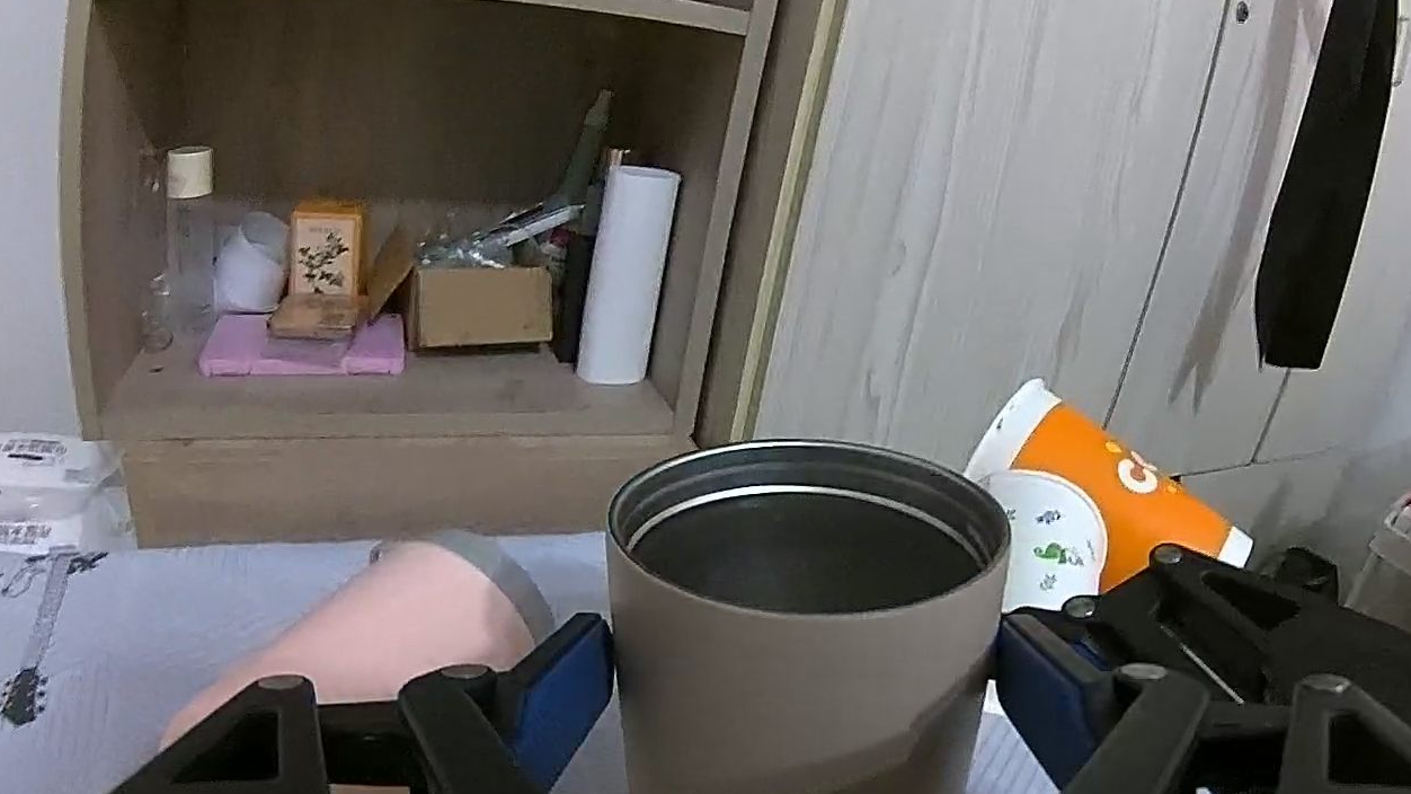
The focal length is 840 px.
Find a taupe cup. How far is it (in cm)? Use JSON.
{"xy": [833, 690], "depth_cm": 11.8}
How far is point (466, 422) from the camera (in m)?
0.582
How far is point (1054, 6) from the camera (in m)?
0.556
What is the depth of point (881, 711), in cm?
12.1
